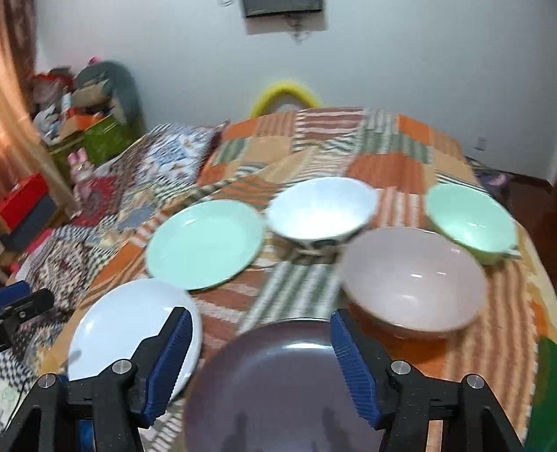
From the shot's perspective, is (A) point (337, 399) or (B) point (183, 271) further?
(B) point (183, 271)

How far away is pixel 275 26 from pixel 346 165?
3.601 feet

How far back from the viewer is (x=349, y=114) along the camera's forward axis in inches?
28.80

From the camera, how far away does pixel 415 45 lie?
108.6 cm

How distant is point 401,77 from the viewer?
1225 mm

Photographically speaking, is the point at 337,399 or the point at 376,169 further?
the point at 376,169

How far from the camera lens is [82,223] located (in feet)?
2.44

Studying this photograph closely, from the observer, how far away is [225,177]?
0.63 metres

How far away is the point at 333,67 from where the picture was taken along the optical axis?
126.1cm

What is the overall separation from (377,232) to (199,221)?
28.2 centimetres

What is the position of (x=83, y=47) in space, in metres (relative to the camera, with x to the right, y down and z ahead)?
(-1.238, -1.234, 1.153)

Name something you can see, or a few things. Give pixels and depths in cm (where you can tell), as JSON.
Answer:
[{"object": "white bowl", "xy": [322, 213], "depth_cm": 39.6}, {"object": "round table", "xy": [500, 308]}, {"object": "purple plate", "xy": [280, 418], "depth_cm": 18.3}, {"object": "green bowl", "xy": [472, 220], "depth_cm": 33.2}, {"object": "pink bowl", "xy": [412, 279], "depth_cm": 27.9}]

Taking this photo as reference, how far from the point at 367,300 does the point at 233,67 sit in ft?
4.79

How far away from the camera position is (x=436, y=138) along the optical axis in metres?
0.65

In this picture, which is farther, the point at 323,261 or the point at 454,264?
the point at 323,261

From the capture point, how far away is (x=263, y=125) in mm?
782

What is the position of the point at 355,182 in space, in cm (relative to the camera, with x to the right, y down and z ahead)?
(10.9, -6.2, 37.1)

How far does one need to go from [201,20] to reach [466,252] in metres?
1.57
